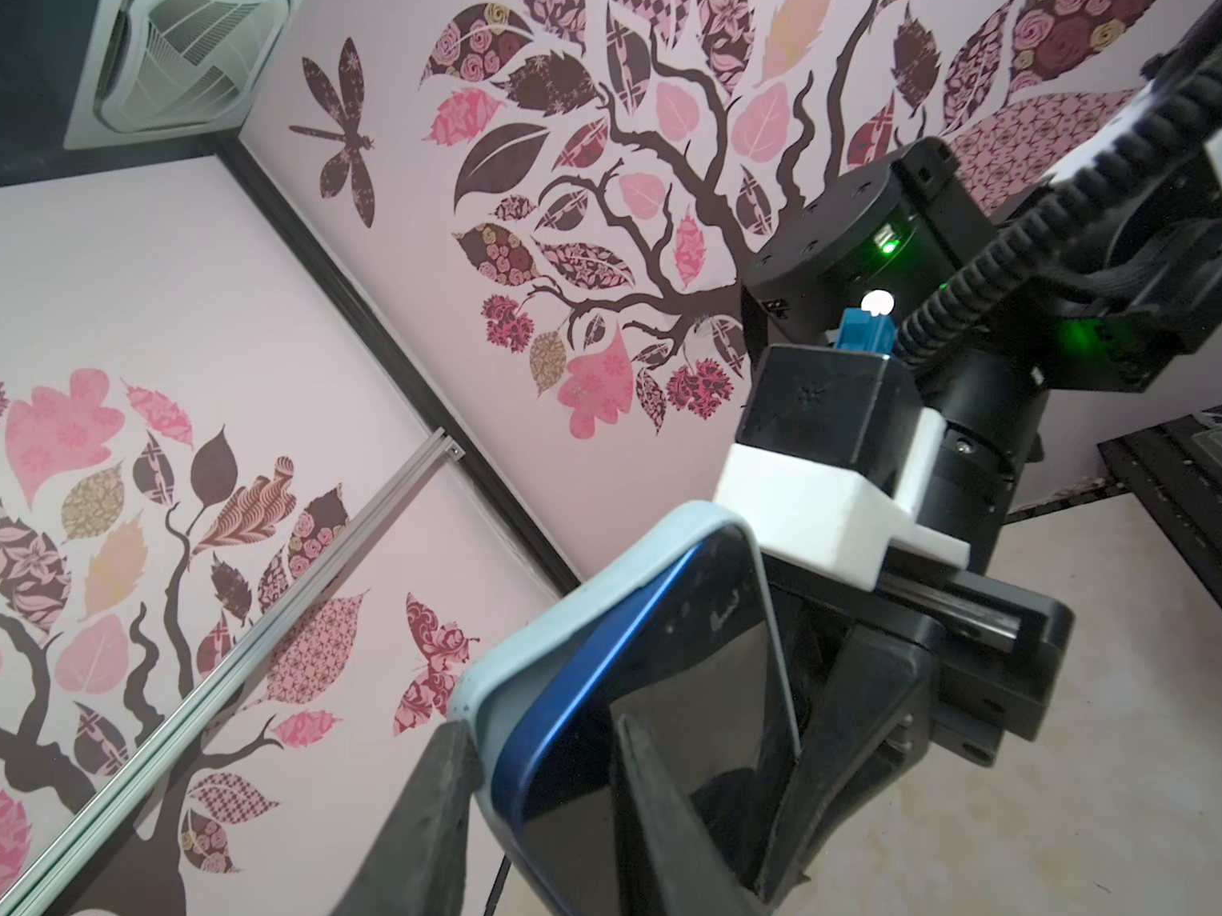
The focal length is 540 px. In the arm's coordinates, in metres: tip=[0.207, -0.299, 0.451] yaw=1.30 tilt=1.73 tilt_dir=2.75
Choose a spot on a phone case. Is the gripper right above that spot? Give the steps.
Phone case: at (592, 589)
Going straight down, the gripper lands at: (533, 757)
Offset right in the picture ~ 0.022 m
Offset up in the picture ~ 0.017 m
Picture right, in the arm's axes = (cos(yaw), sin(yaw)) = (cos(1.30), sin(1.30)) = (0.267, 0.964)
Picture up, in the arm's axes = (-sin(yaw), cos(yaw)) = (-0.964, 0.267)
Move = offset right * picture right + offset up * picture up = 0.022 * (0.267, 0.964) + 0.017 * (-0.964, 0.267) = (-0.011, 0.026) m
New position = tip + move = (0.207, -0.299) + (-0.011, 0.026) = (0.196, -0.273) m
Length of the move = sqrt((-0.011)**2 + 0.026**2) = 0.028 m
Lined up (within 0.02 m)? 0.028 >= 0.02, so no
